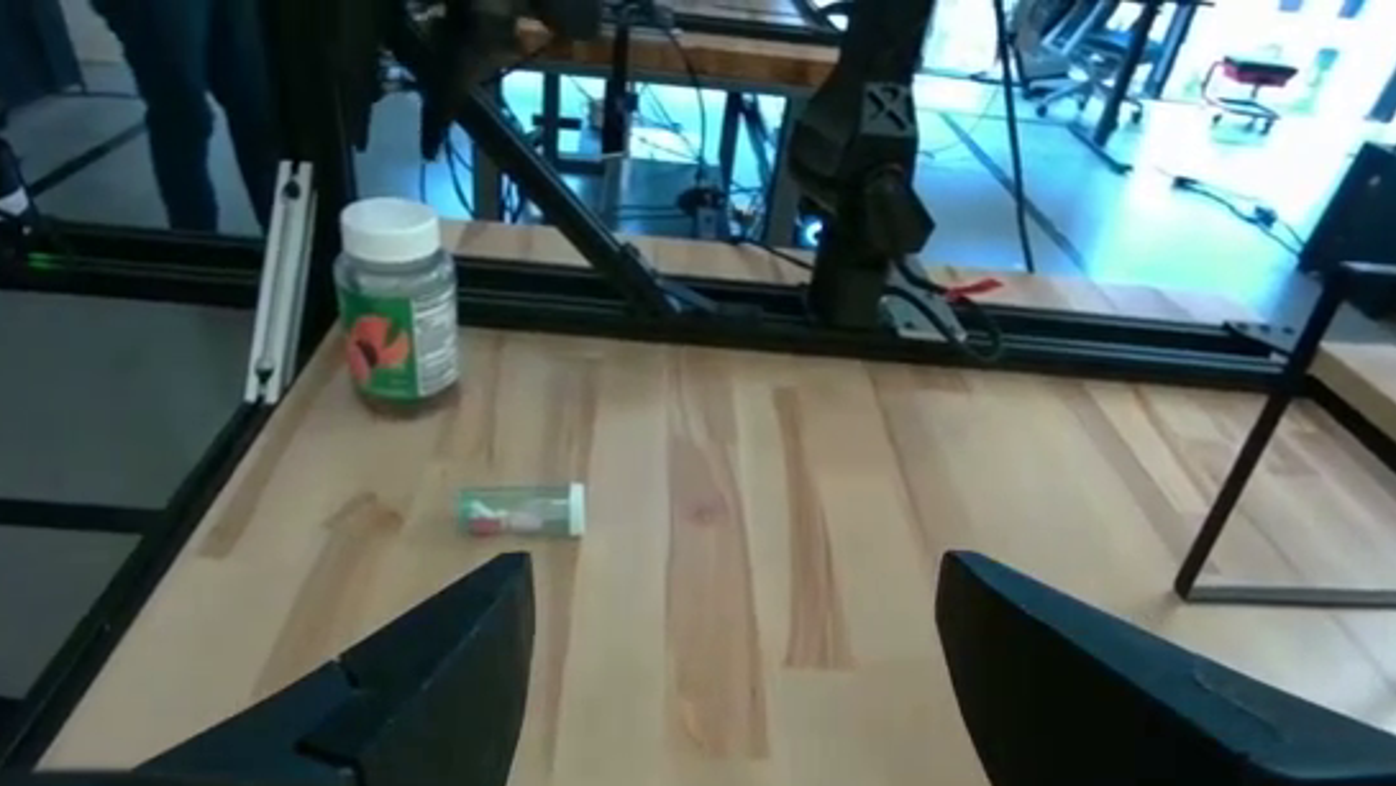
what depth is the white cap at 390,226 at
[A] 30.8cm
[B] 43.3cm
[B] 43.3cm
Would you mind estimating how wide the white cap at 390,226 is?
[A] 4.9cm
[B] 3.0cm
[A] 4.9cm
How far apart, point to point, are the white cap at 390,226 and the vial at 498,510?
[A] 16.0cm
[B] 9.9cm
[A] 16.0cm
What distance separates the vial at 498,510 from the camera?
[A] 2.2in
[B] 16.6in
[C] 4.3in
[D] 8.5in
[B] 16.6in
